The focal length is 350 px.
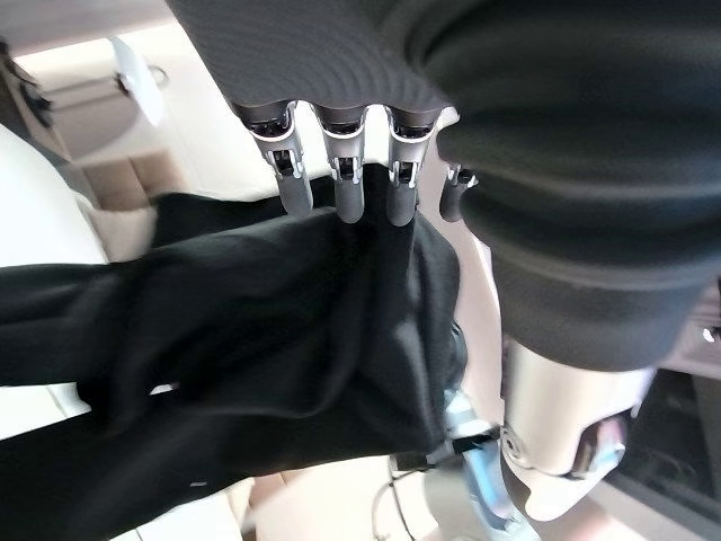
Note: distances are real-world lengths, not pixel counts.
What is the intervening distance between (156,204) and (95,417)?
13.7cm

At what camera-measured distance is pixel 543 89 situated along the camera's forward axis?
0.148ft

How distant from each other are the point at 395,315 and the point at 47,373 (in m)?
0.157

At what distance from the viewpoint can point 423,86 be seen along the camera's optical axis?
0.225 feet

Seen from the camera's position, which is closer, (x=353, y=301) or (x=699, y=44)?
(x=699, y=44)

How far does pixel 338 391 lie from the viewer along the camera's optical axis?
0.172 meters

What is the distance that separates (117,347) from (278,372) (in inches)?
2.75

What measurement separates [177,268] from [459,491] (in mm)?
348

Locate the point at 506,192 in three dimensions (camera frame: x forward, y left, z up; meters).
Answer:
(0.060, -0.024, 0.017)

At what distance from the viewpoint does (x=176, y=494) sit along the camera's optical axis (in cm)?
17.5

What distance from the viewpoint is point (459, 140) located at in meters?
0.062

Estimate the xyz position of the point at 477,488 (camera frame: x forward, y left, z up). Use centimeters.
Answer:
(35.1, -10.8, -19.9)

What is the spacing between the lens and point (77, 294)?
0.153m

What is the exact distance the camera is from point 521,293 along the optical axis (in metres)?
0.070

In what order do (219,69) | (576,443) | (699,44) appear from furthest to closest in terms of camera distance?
(576,443), (219,69), (699,44)

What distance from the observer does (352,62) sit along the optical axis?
6.3cm

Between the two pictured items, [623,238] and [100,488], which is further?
[100,488]

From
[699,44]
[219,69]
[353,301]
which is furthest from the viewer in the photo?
[353,301]

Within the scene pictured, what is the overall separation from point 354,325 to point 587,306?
0.382ft

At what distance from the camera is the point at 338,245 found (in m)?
0.167

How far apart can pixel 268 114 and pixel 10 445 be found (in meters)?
0.180

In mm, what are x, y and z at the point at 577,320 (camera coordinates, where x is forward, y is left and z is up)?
(64, -38, -6)
